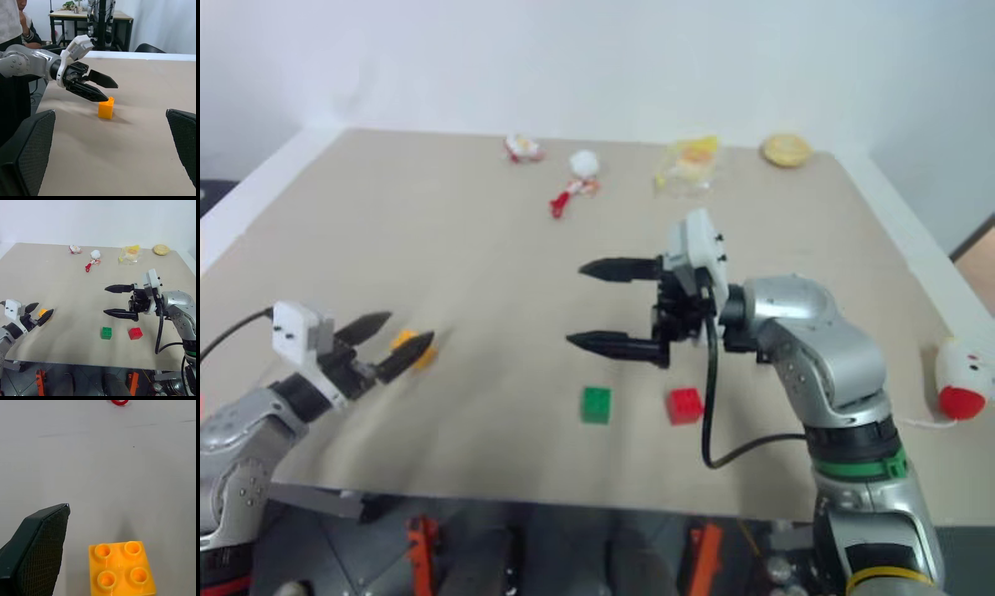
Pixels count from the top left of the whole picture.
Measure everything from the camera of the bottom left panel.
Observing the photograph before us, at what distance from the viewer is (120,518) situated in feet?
0.626

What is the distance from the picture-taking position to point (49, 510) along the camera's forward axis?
0.293ft

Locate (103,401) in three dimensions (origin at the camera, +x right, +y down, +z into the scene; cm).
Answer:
(1.2, -19.3, 42.2)

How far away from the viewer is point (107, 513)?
19.6 cm

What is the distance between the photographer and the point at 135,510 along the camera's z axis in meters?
0.198

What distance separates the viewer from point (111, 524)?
0.186 m

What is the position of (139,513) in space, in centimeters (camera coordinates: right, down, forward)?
(3.9, 1.5, 19.4)

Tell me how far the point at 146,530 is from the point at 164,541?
0.019 meters

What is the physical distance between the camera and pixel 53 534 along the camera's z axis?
82mm

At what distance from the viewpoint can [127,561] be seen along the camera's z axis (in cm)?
12.2

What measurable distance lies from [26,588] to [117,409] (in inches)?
15.17

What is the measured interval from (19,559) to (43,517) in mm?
20

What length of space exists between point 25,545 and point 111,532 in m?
0.118

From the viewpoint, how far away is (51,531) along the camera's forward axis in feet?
0.267

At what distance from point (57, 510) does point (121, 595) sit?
0.182 ft

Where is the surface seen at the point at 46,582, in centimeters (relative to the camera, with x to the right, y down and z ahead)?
(-1.7, 2.9, 7.4)

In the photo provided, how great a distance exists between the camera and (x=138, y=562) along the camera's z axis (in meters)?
0.120
